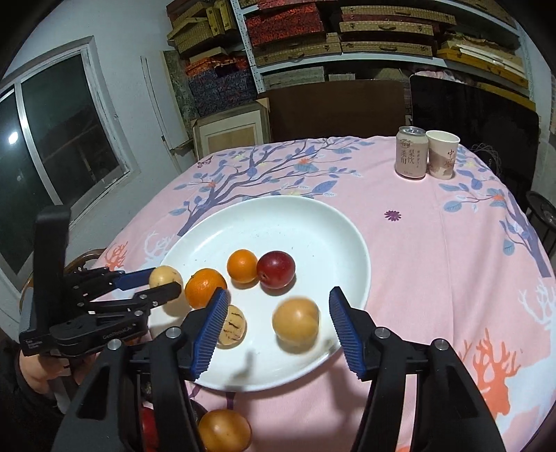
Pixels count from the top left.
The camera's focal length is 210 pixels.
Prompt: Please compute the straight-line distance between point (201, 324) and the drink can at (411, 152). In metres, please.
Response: 0.394 meters

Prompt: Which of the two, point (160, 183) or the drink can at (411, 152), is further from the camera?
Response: Point (160, 183)

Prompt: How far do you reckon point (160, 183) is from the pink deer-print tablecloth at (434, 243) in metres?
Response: 1.589 meters

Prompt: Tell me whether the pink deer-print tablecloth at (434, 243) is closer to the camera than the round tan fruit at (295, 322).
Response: No

